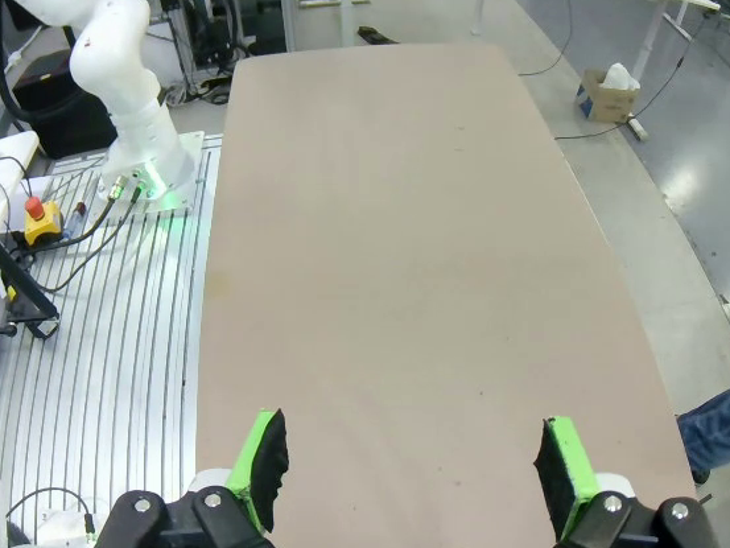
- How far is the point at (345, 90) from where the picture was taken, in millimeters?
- Close to 885 millimeters.
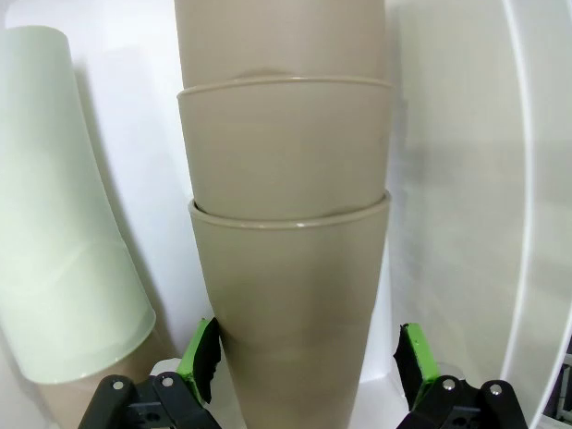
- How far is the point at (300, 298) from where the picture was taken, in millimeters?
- Close to 110 millimeters.
